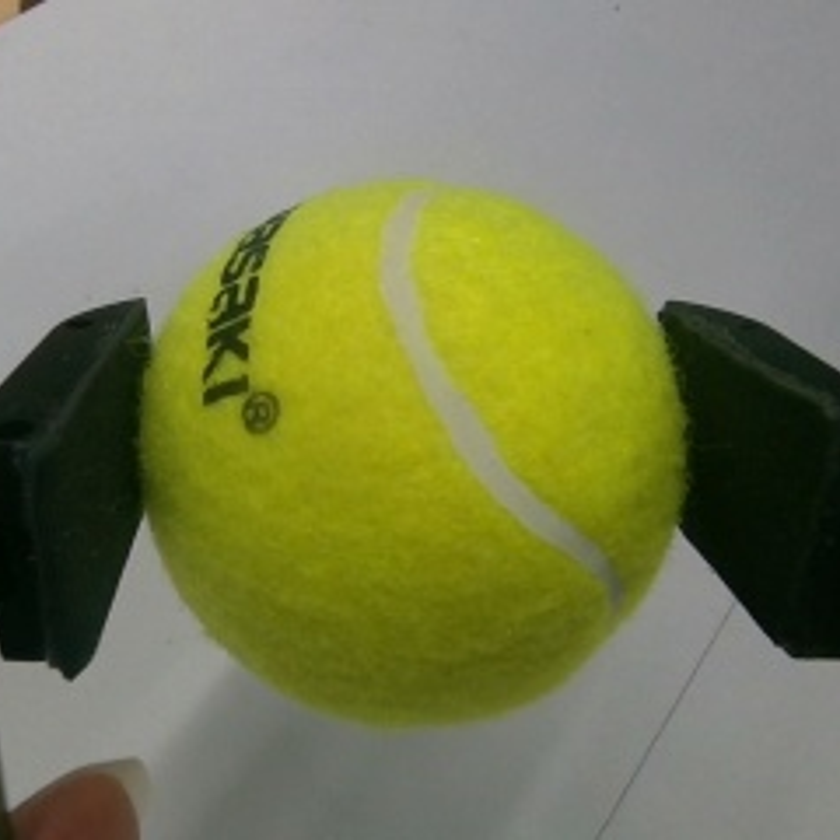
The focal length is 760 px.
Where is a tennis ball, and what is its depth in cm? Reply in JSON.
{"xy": [411, 411], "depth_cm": 6.3}
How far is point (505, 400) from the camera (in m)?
0.06
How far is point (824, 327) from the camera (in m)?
0.24
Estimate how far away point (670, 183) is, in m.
0.27
